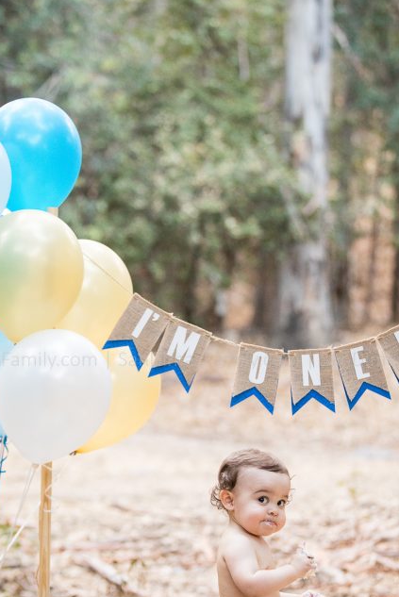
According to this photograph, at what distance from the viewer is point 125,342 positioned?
3.79m

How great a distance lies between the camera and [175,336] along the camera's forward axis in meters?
3.83

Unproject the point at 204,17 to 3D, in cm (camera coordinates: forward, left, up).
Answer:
(1565, -8, 464)

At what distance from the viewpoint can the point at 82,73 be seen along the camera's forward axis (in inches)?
538

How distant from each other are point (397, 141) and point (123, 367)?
48.1 feet

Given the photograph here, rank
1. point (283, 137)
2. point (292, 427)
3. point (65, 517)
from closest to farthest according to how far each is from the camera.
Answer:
point (65, 517)
point (292, 427)
point (283, 137)

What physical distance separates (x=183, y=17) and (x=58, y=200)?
12304 mm

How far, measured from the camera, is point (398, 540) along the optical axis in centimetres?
697

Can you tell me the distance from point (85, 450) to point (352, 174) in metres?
16.2

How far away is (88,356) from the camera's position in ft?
11.3

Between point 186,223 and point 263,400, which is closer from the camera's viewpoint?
point 263,400

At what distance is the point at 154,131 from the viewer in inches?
600

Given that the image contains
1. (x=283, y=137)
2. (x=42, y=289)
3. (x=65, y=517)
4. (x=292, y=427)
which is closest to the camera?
(x=42, y=289)

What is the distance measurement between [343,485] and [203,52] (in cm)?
952

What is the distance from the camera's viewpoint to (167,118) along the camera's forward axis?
1475 cm

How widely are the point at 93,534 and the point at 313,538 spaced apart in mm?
1809

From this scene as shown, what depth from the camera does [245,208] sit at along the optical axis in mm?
14554

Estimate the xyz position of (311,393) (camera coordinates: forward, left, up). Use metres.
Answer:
(3.82, -0.47, -0.39)

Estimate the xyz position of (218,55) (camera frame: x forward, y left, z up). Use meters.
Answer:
(16.12, -0.32, 4.14)

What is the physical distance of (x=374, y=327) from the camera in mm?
19278

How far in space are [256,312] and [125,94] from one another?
8.75 metres

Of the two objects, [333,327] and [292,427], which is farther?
[333,327]
